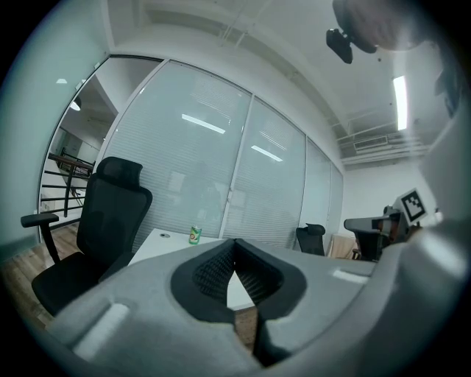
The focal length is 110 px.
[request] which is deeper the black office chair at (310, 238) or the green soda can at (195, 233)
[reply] The black office chair
